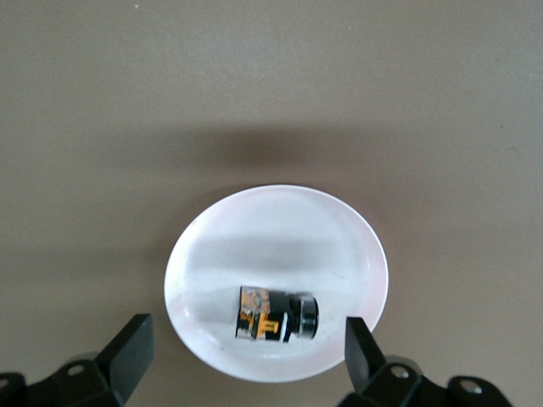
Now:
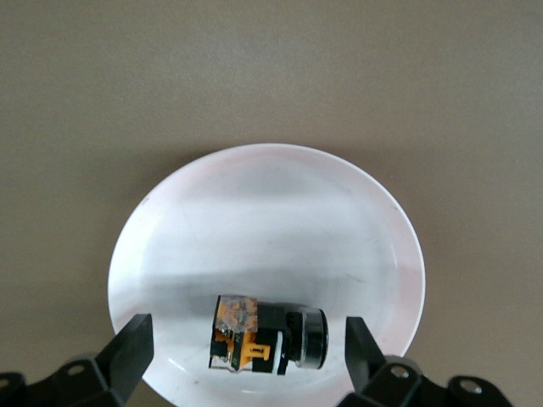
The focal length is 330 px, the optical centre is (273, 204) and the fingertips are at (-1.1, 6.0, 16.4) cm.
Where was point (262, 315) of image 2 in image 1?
[273, 301]
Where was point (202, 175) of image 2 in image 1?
[232, 204]
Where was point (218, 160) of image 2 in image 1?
[244, 194]
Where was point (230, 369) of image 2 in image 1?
[250, 338]
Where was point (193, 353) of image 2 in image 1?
[221, 327]
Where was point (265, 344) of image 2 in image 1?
[274, 321]
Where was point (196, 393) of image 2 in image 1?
[222, 356]
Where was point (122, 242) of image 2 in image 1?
[176, 250]
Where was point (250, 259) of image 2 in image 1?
[264, 260]
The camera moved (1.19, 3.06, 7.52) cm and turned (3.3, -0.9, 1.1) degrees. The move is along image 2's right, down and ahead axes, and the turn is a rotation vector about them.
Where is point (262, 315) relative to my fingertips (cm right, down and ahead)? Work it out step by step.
Match in image 1: (273, 301)
Lens distortion: small
Corrected for the turn = (273, 301) rotated by (-3.3, 0.9, -1.1) degrees = (280, 322)
Disparity in x = 280 - 262 = 18 px
Pixels from centre = 280 - 273 = 7 px
Depth = (focal length * move right - pixels from centre * move ahead) / disparity = (330 * 1.19 - 7 * 7.52) / 18 = (392.7 - 52.64) / 18 = 340.06 / 18 = 18.9 cm
Right of the camera = (x - centre x) * depth / focal length = (262 - 273) * 18.9 / 330 = -0.6 cm
Down from the camera = (y - centre y) * depth / focal length = (315 - 204) * 18.9 / 330 = 6.4 cm
From the fingertips = (right, down, depth) - fingertips = (-0.6, 6.4, 18.9) - (-1.1, 6.0, 16.4) = (0.5, 0.4, 2.5) cm
Would closing now pinch that exact spot? no
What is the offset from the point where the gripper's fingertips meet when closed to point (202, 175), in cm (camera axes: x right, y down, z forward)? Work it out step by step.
Match in image 1: (232, 204)
Lens distortion: small
Corrected for the turn = (232, 204) rotated by (-3.3, 0.9, -1.1) degrees = (237, 224)
Disparity in y = 224 - 175 = 49 px
Pixels from centre = 224 - 204 = 20 px
Depth = (focal length * move down - pixels from centre * move ahead) / disparity = (330 * 3.06 - 20 * 7.52) / 49 = (1009.8 - 150.4) / 49 = 859.4 / 49 = 17.5 cm
Right of the camera = (x - centre x) * depth / focal length = (202 - 273) * 17.5 / 330 = -3.8 cm
Down from the camera = (y - centre y) * depth / focal length = (175 - 204) * 17.5 / 330 = -1.5 cm
From the fingertips = (right, down, depth) - fingertips = (-3.8, -1.5, 17.5) - (-1.1, 6.0, 16.4) = (-2.7, -7.5, 1.1) cm
Would closing now pinch that exact spot? no
